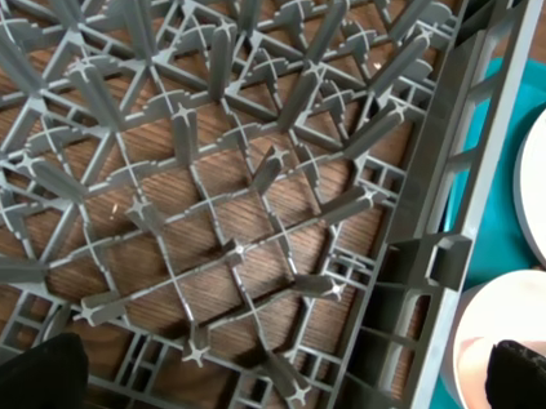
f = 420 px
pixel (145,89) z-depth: 29.5 cm
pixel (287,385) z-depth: 20.8 cm
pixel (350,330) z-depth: 28.6 cm
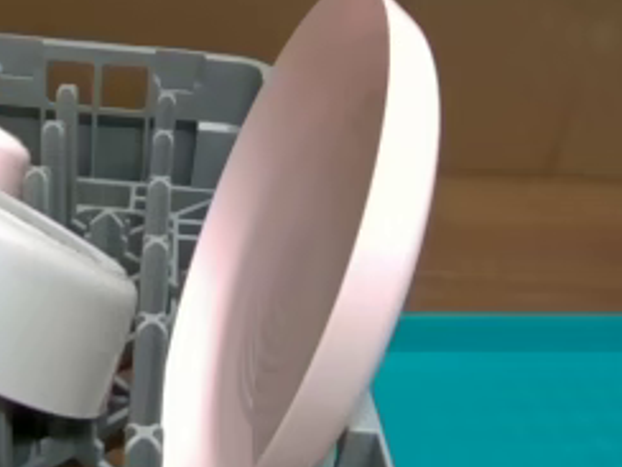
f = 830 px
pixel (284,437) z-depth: 19.9 cm
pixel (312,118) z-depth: 31.4 cm
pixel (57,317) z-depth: 25.0 cm
